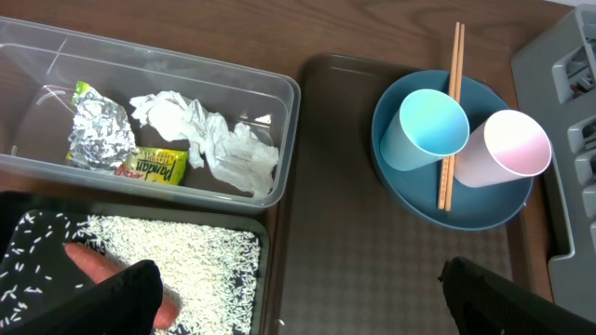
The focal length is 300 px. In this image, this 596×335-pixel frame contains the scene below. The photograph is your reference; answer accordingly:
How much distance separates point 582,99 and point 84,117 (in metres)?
0.575

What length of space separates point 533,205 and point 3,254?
61.0cm

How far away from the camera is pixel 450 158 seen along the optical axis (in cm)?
36.6

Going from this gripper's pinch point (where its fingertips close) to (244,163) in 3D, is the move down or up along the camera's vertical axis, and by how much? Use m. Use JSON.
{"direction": "up", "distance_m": 0.039}

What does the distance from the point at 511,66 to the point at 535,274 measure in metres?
0.312

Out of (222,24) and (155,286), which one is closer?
(155,286)

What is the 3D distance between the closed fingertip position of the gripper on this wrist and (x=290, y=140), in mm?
190

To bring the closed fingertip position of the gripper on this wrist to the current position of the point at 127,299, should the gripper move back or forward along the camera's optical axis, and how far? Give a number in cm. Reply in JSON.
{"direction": "back", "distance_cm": 1.8}

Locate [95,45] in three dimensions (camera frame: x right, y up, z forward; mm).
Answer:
(-195, 117, 285)

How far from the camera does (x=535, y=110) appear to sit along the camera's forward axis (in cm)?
41.9

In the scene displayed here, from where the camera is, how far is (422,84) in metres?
0.388

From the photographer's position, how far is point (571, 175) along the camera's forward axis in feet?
1.180

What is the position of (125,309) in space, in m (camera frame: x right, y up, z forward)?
(-0.045, -0.037, 0.077)

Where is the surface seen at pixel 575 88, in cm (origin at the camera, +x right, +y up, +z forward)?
(34.6, 9.9, 37.6)

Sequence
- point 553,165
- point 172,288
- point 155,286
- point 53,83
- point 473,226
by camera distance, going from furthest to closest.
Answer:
point 553,165 → point 53,83 → point 473,226 → point 172,288 → point 155,286

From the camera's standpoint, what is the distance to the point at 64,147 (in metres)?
0.339

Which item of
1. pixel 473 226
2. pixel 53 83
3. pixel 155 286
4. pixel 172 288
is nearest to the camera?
pixel 155 286

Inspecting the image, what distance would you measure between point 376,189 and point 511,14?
1.375 feet

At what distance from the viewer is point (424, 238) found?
1.177 feet

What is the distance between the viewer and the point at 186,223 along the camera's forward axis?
0.327m

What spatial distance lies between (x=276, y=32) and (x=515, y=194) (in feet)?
1.226

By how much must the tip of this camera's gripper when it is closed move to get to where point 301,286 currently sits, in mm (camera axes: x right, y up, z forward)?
(2, -93, 228)

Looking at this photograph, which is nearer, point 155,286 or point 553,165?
point 155,286

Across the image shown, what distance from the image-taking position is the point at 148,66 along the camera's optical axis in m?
0.301

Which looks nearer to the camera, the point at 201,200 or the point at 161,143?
the point at 201,200

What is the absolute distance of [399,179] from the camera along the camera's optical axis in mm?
375

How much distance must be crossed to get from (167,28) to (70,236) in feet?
0.940
